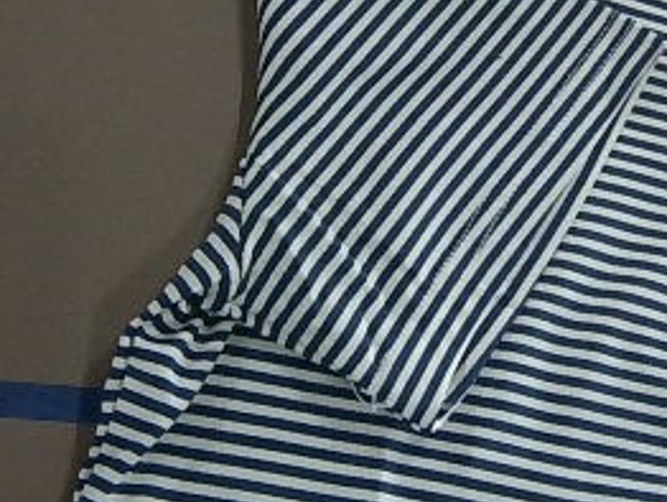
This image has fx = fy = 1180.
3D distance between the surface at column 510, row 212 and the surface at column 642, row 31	0.09 m
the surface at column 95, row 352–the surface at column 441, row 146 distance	0.12 m
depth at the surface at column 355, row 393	0.35 m
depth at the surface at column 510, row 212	0.38 m
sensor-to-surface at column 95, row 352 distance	0.35 m
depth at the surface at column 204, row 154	0.37 m
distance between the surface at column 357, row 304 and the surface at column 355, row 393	0.03 m
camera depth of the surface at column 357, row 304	0.36 m
